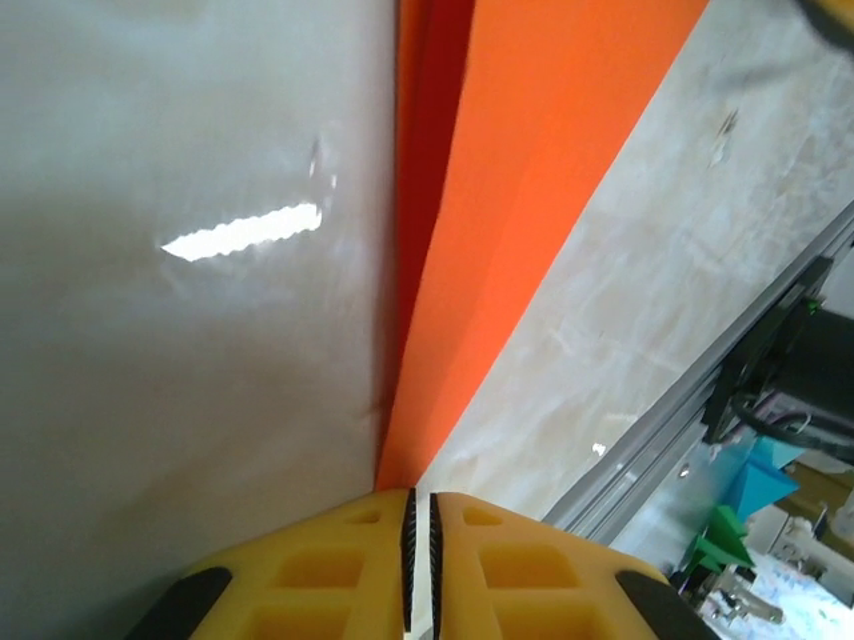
fingertip-to-orange paper sheet near (x=565, y=74) displacement	right: 20 mm, up: 71 mm, forward: 13 mm
